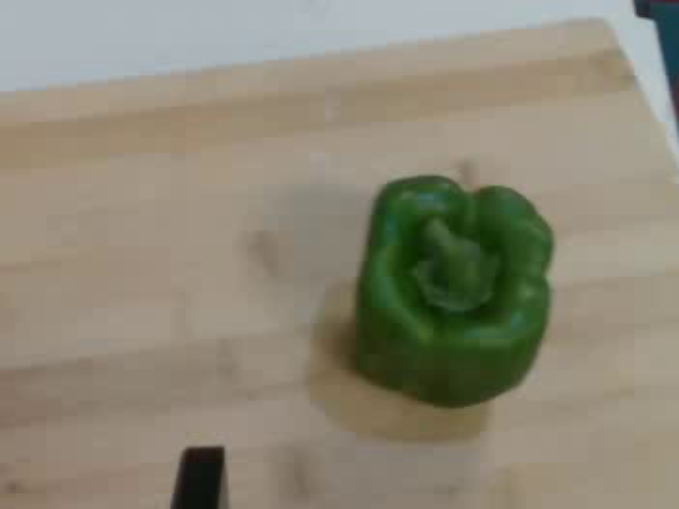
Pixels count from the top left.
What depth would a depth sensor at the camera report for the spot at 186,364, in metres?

0.447

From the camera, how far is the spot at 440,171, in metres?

0.509

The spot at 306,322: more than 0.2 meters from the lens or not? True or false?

true

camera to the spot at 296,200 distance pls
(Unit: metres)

0.494

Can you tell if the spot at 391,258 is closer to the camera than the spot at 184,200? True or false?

true

